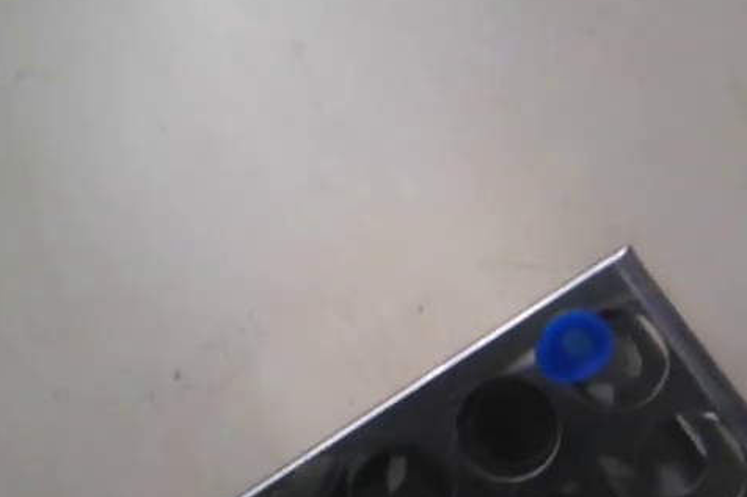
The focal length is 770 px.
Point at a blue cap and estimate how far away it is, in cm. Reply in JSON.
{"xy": [573, 348], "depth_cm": 15.8}
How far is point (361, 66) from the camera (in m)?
0.264
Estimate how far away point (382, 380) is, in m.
0.247
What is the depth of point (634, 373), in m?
0.157
